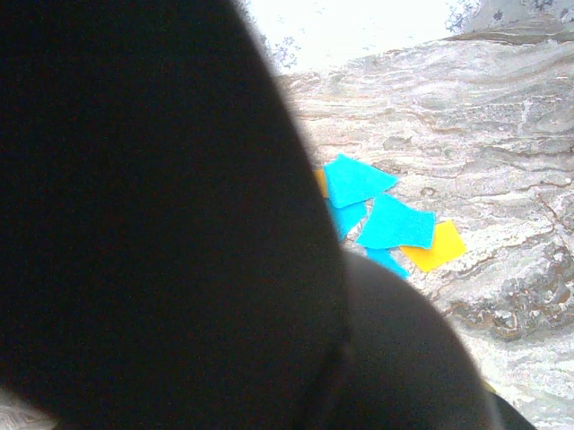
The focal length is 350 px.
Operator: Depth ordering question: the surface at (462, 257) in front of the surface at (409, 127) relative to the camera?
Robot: Yes.
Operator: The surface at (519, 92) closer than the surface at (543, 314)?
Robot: No.
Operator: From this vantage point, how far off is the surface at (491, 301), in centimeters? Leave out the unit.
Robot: 27.9
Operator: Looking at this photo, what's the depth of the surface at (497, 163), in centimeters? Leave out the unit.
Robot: 35.3
